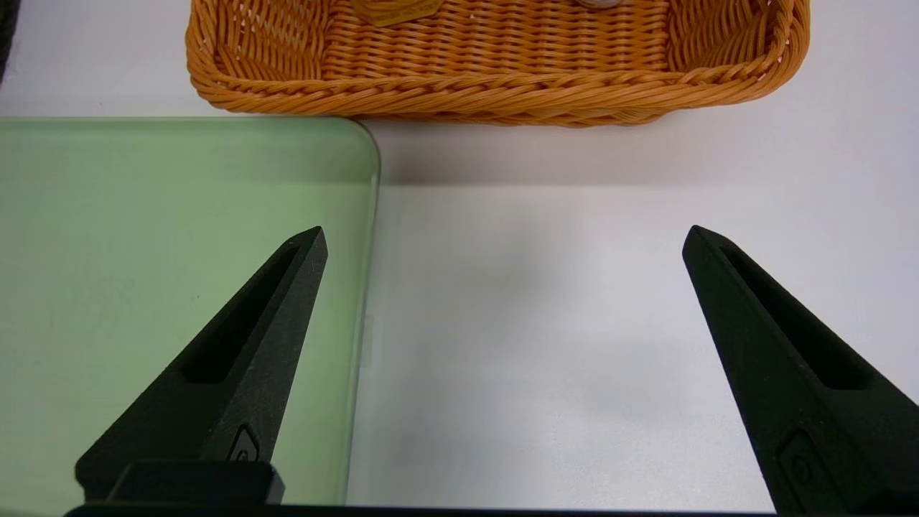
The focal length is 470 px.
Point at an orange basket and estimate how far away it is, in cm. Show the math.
Pixel: (495, 86)
Edges: (187, 63), (801, 63)
Apparent size = 801 - 187 = 614 px
Physical size ≈ 28.8 cm
Depth = focal length * physical size / apparent size = 470 * 28.8 / 614 = 22.0 cm
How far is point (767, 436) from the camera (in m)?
0.082
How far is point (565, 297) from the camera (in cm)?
27.5
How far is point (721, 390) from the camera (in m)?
0.254
